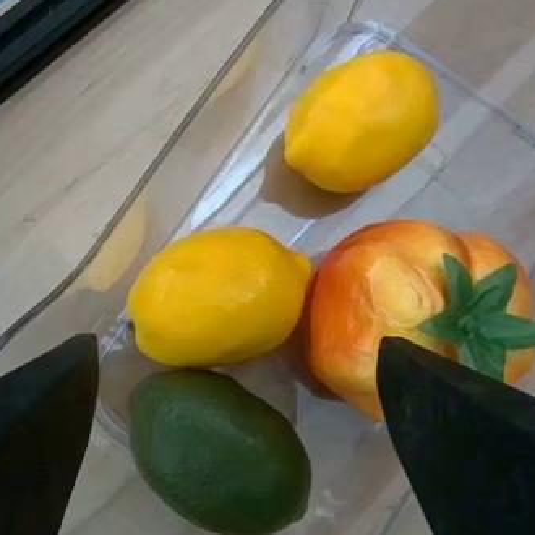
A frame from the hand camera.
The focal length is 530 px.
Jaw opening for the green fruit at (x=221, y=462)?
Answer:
5 centimeters
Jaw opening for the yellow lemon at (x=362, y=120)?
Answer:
6 centimeters
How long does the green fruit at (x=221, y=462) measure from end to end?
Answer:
8 centimeters
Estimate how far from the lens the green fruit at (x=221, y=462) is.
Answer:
19 centimeters
